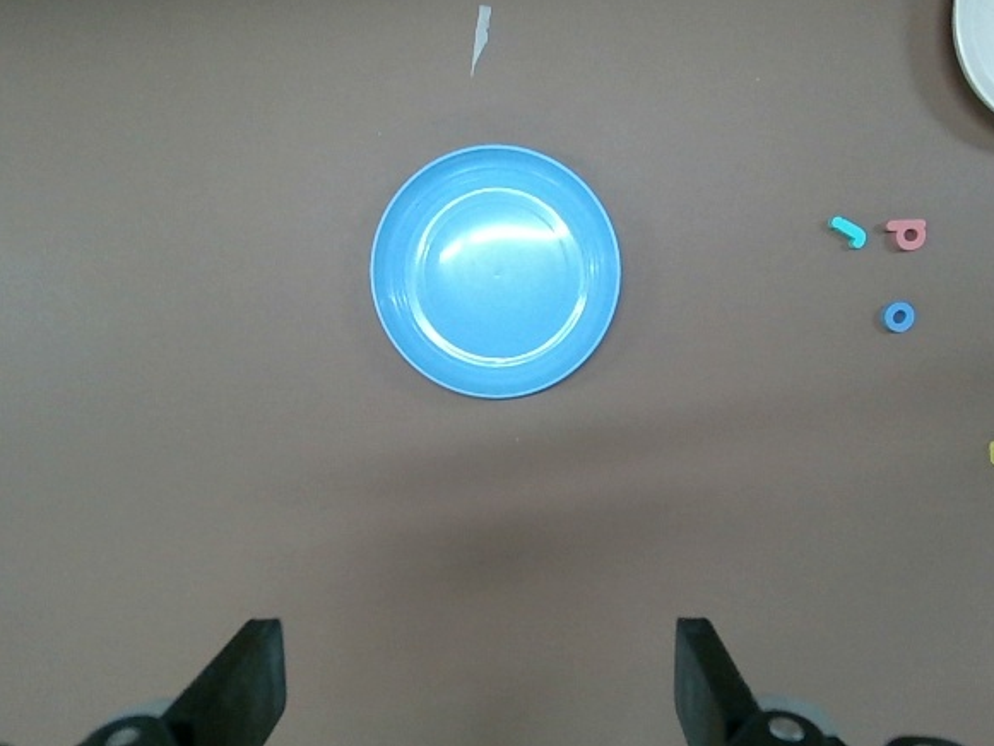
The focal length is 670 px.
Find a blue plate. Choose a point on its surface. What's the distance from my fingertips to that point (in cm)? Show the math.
Where the fingertips would meet: pixel (482, 632), depth ≈ 16.4 cm
Blue plate: pixel (497, 259), depth ≈ 53.9 cm
Ahead = object depth - fingertip depth = 53.9 - 16.4 = 37.5 cm
Right of the fingertips ≈ -1.1 cm
Down from the fingertips ≈ -16.2 cm
Distance = √(ahead² + right² + down²) = √(37.5² + (-1.1)² + (-16.2)²) = 40.9 cm
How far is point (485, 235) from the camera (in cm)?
53.6
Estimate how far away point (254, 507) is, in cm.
57.0
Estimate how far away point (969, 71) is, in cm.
51.2
